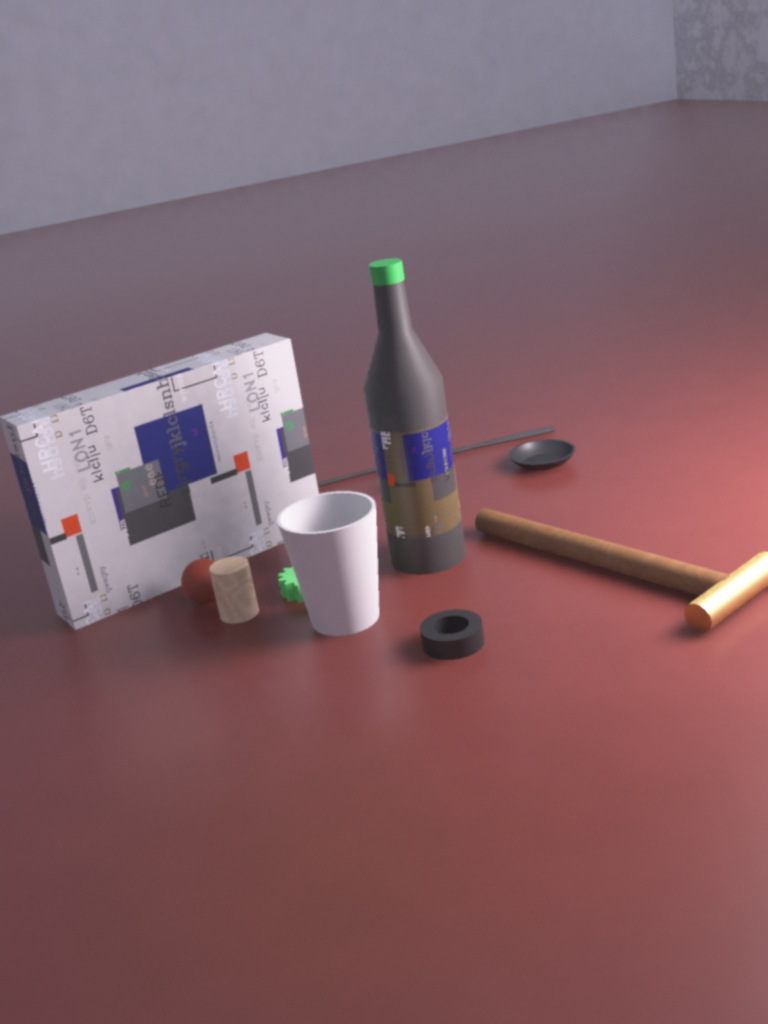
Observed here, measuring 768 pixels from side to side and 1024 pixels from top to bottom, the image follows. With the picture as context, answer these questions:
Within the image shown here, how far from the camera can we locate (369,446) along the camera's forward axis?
4.937 feet

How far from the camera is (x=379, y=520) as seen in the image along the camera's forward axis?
128.5 cm

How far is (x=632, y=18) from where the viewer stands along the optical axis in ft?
14.550

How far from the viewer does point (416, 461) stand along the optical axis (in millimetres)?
1101

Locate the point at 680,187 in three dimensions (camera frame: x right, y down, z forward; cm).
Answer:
(72.3, -79.1, 284.9)

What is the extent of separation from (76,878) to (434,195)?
2.765m

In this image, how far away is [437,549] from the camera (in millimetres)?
1139

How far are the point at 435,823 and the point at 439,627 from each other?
0.251 m

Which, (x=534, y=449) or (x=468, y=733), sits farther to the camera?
(x=534, y=449)

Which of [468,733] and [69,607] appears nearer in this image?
[468,733]

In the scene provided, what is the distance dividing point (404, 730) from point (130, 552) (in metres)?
0.391

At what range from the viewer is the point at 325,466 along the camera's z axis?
4.797 ft

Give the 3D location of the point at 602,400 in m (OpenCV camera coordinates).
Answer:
(0.287, -0.146, 1.534)

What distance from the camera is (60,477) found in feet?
3.613

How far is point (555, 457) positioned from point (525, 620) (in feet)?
1.224

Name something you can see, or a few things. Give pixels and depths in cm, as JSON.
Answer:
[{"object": "hammer", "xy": [641, 566], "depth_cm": 105.8}, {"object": "bottle", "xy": [410, 437], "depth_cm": 109.1}]

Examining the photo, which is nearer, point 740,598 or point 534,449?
point 740,598

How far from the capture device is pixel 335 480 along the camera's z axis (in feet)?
4.607
